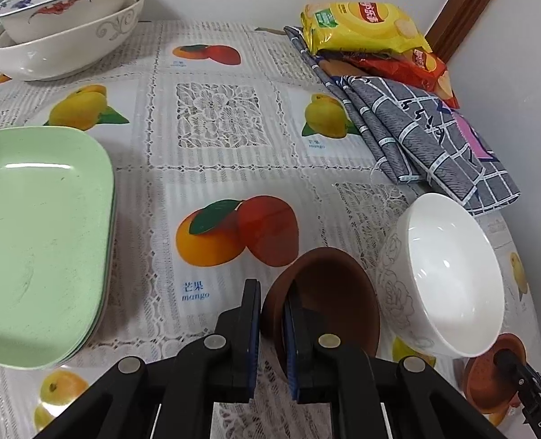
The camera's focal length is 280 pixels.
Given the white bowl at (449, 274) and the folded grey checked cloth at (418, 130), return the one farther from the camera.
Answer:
The folded grey checked cloth.
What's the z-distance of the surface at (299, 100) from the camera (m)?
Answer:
0.278 m.
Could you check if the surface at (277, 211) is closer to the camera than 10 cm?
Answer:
No.
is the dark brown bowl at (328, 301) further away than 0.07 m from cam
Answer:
Yes.
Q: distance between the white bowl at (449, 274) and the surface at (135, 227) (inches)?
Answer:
9.6 in.
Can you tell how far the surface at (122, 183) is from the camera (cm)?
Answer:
17.4 cm.
